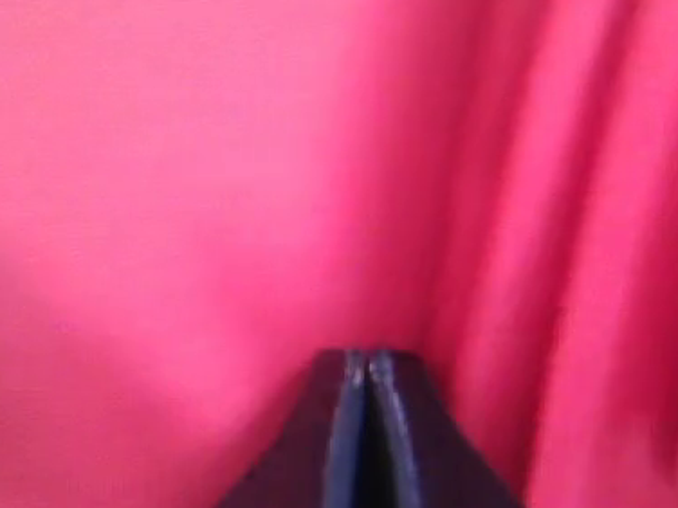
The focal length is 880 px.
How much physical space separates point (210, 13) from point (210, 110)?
1.2 centimetres

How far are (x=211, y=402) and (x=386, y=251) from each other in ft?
0.097

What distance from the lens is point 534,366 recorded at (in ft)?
0.368

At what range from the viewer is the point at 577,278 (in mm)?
109

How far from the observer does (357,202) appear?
0.114 m

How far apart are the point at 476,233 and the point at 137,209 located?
0.138ft

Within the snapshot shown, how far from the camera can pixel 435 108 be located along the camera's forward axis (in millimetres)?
113

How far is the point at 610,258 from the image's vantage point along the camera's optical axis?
11.0 centimetres

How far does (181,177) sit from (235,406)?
0.030 m

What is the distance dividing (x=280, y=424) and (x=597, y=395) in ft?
0.134

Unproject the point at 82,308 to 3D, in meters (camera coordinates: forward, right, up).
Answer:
(0.110, -0.031, -0.007)

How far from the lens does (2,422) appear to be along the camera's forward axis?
4.38 inches

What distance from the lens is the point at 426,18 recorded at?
0.362 feet

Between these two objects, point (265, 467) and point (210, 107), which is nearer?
point (265, 467)

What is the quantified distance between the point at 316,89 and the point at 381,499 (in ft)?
0.161

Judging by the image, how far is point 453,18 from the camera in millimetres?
111

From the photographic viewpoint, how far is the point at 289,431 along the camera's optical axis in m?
0.095

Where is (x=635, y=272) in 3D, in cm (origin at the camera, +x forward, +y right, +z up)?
(11.1, 3.7, -0.2)

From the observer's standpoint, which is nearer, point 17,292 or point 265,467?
point 265,467

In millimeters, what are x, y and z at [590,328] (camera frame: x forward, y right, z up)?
(111, 31, -9)
